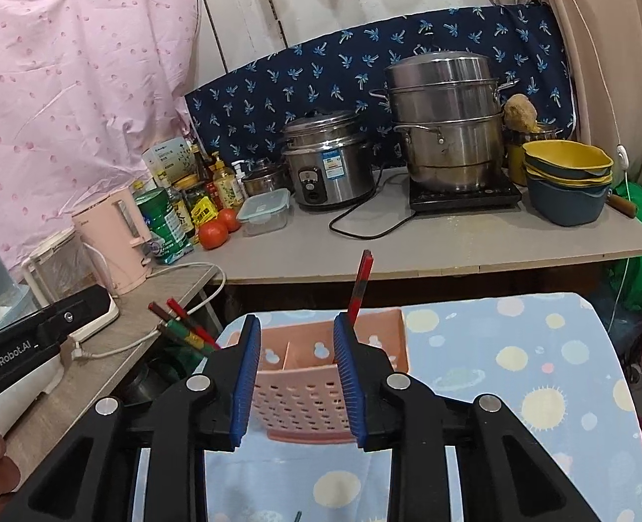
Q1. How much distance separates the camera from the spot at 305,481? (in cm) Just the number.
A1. 28.6

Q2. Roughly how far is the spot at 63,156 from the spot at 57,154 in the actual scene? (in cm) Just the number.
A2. 2.1

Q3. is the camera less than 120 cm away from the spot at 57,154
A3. Yes.

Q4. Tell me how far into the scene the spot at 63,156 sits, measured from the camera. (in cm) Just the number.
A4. 59.5

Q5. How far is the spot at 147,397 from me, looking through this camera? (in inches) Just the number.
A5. 23.0

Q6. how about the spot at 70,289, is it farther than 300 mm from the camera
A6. Yes.

